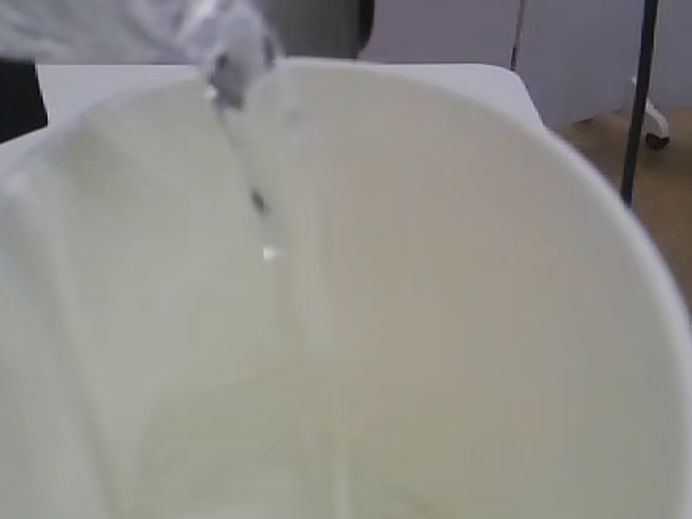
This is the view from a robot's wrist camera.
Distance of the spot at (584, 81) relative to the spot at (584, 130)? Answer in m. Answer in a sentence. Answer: The distance is about 0.19 m.
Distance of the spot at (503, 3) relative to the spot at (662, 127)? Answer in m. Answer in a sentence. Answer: The distance is about 0.57 m.
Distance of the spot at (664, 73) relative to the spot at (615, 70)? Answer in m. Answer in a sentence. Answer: The distance is about 0.22 m.
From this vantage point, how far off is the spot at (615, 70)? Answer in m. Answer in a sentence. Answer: The camera is 1.70 m from the spot at (615, 70).
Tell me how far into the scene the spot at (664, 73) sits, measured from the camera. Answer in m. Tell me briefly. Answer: Estimated at 1.85 m.
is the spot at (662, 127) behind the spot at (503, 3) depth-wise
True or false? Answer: true
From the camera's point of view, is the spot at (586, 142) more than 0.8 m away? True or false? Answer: true
